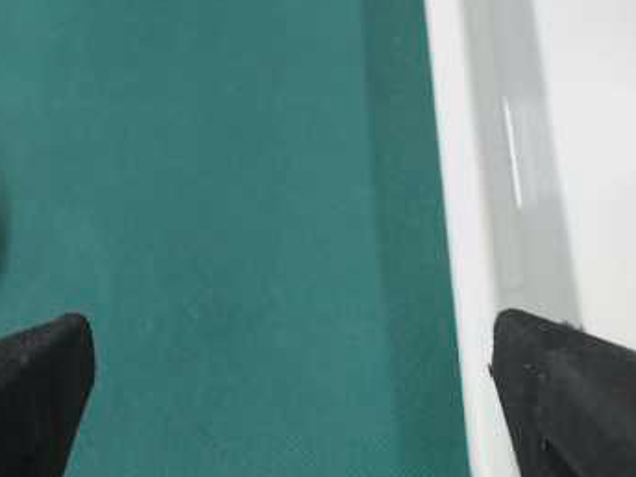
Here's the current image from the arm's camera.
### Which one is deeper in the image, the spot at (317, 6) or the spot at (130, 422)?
spot at (317, 6)

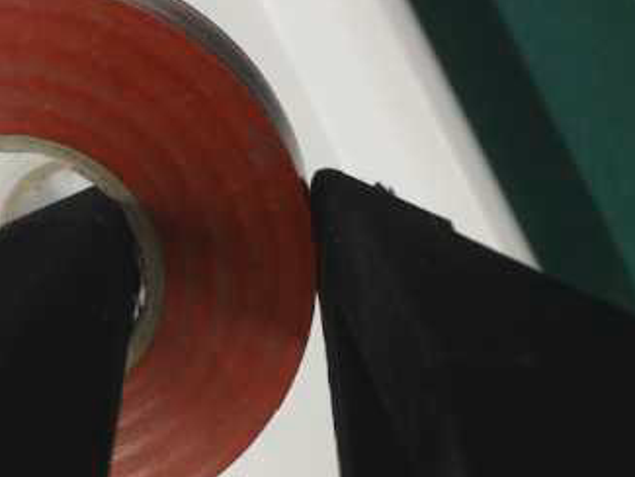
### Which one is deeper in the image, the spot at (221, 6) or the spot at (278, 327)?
spot at (221, 6)

